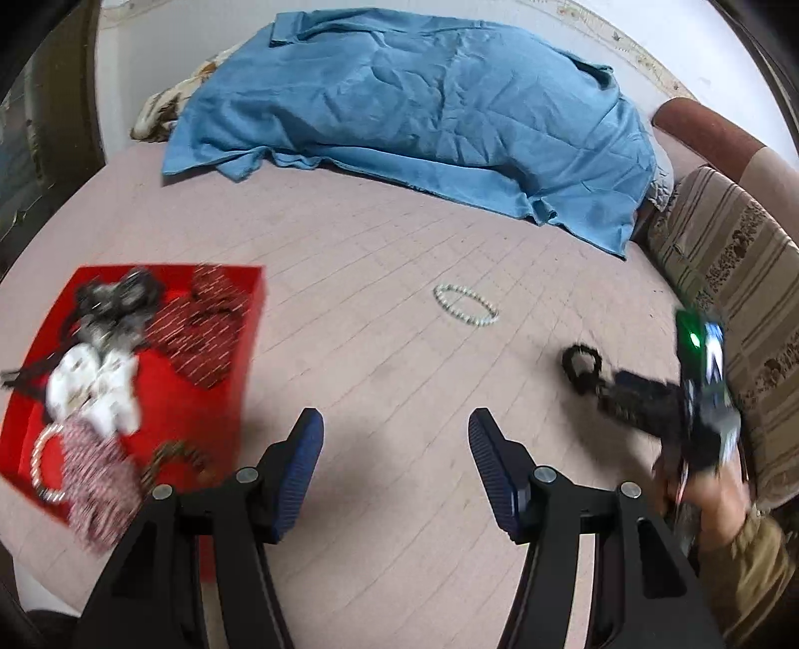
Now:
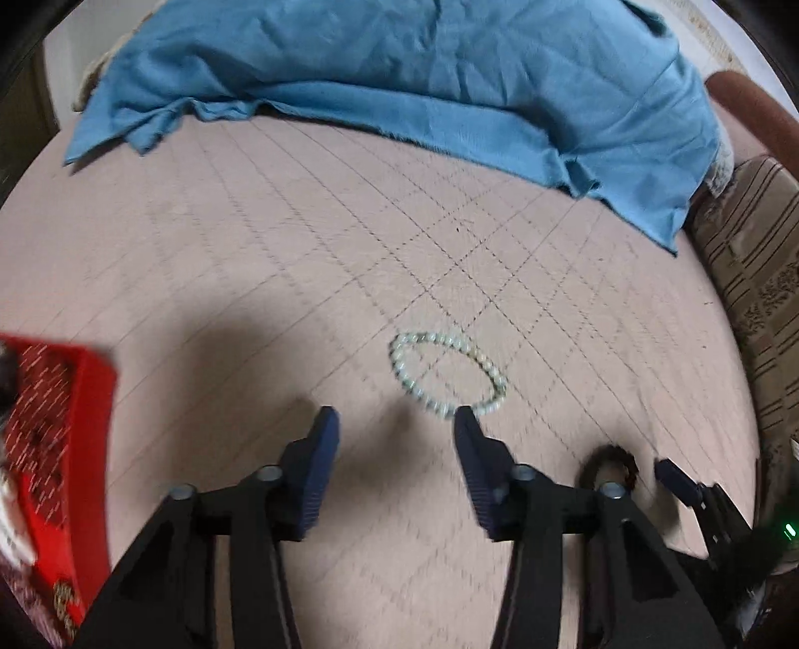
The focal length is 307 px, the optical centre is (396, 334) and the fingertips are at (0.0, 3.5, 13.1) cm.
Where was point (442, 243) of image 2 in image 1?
[454, 247]
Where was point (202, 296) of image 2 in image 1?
[324, 262]
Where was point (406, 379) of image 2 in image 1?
[444, 304]
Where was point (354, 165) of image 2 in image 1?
[397, 205]
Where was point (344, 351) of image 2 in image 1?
[411, 291]
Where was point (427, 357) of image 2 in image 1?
[453, 296]
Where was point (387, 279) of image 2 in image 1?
[428, 262]
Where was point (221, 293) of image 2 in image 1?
[336, 262]
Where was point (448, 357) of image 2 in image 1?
[464, 298]
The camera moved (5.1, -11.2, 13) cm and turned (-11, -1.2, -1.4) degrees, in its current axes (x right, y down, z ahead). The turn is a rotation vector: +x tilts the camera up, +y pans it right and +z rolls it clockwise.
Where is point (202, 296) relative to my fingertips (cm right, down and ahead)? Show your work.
Match in image 1: (324, 262)
Lens distortion: too large to triangulate
Estimated depth ≈ 16.0 cm
Right of the camera ≈ -11.9 cm
Down from the camera ≈ -2.3 cm
From the fingertips = (right, down, depth) − fingertips = (-11.9, -2.3, 16.0) − (0.0, 3.5, 13.1) = (-11.9, -5.8, 2.9) cm
If I closed now, would that point be between the fingertips? no
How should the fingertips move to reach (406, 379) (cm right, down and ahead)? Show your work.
Match in image 1: (444, 304)
Lens distortion: small
With the camera's turn undone = (444, 304) rotated by (11, 1.2, 1.4) degrees = (454, 244)
Parallax in y = 244 − 379 = -135 px
Pixels from centre = 244 − 334 = -90 px
Depth = (focal length × move down − pixels from centre × move ahead) / parallax = (307 × (-11.2) − (-90) × 13) / (-135) = (-3438.4 − (-1170)) / (-135) = -2268.4 / (-135) = 16.8 cm
Right of the camera = (x − centre x) × depth / focal length = (406 − 396) × 16.8 / 307 = 0.5 cm
Down from the camera = (y − centre y) × depth / focal length = (379 − 334) × 16.8 / 307 = 2.5 cm
From the fingertips = (right, down, depth) − fingertips = (0.5, 2.5, 16.8) − (0.0, 3.5, 13.1) = (0.5, -1.0, 3.7) cm
If I closed now, would that point be between the fingertips? no
